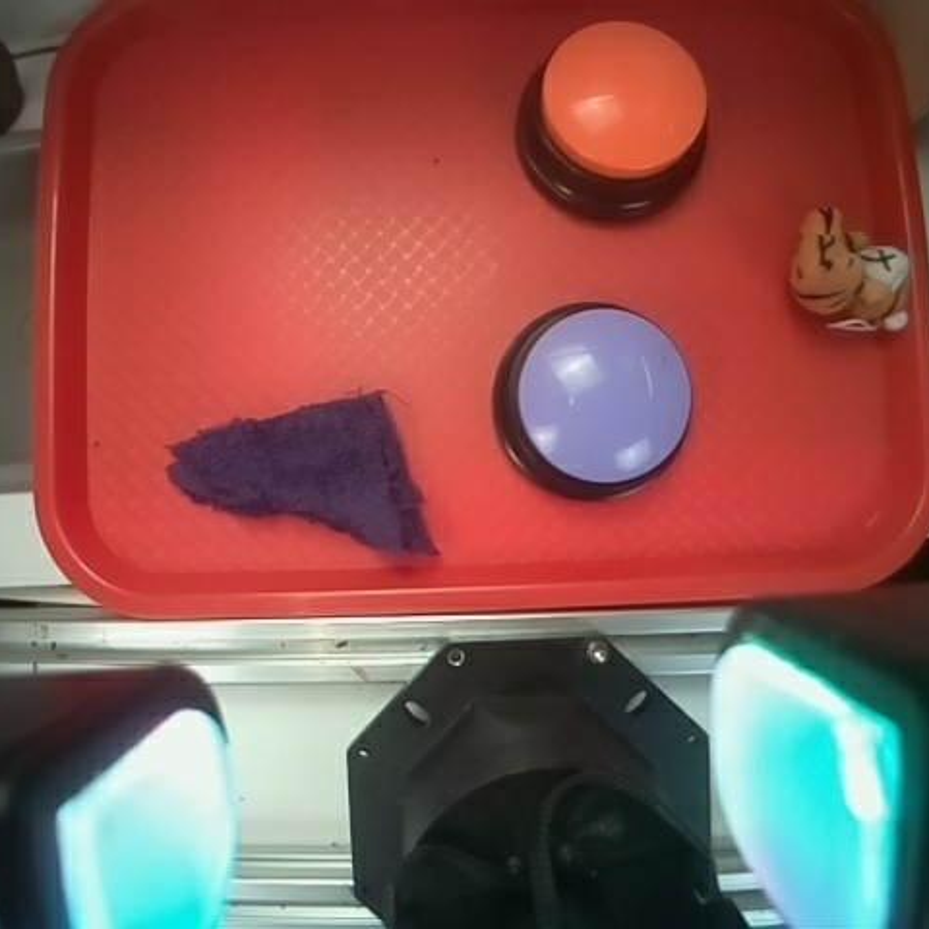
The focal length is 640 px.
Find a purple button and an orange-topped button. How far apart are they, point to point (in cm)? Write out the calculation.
Purple button: pixel (597, 401), depth: about 26.0 cm
Orange-topped button: pixel (616, 113), depth: about 25.7 cm
Difference in the image plane: about 11.9 cm
Depth difference = 26.0 - 25.7 = 0.3 cm
Total distance = sqrt(difference in the image plane^2 + depth difference^2) = sqrt(11.9^2 + 0.3^2) = 11.9 cm
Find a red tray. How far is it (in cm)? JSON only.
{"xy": [271, 194], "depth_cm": 29.1}
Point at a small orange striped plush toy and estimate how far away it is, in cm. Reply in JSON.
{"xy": [846, 269], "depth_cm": 26.5}
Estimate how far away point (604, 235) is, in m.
0.29
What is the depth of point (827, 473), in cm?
29.2
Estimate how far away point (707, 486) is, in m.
0.29
